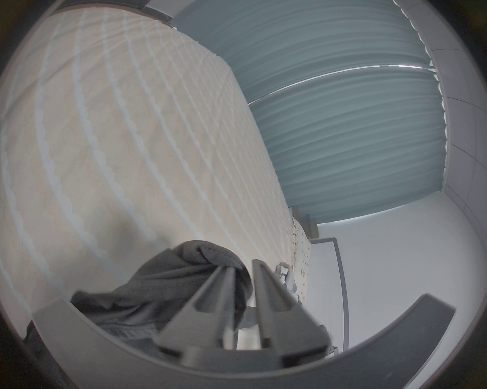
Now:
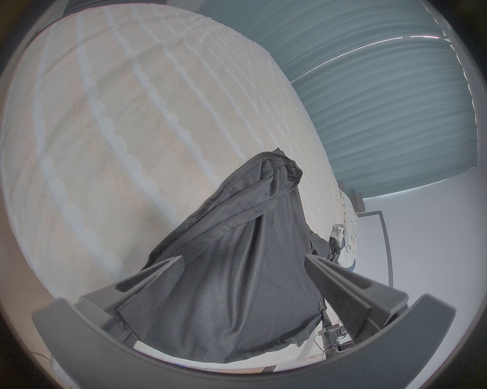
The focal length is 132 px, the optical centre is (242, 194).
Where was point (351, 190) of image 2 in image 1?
[305, 215]
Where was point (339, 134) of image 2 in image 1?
[296, 161]
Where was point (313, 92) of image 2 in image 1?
[274, 115]
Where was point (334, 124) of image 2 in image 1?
[292, 150]
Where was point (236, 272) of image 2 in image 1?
out of view
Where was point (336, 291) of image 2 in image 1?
on the gripper
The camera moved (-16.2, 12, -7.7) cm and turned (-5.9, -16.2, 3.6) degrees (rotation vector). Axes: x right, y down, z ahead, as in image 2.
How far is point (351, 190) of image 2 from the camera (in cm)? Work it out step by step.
In image 1: (305, 215)
Lens distortion: too large to triangulate
Depth ~ 147.7 cm
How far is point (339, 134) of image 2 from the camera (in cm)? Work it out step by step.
In image 1: (296, 161)
Lens distortion: too large to triangulate
Depth ~ 116.1 cm
